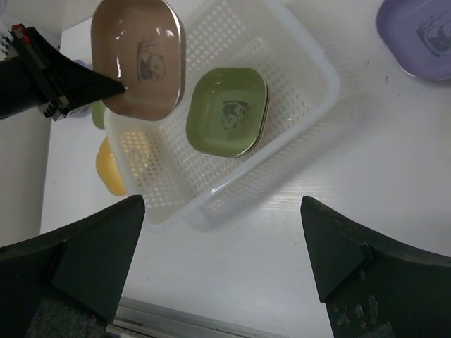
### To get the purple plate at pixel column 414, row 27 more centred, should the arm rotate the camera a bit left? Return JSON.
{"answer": "no"}

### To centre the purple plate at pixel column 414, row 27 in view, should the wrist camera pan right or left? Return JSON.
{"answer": "right"}

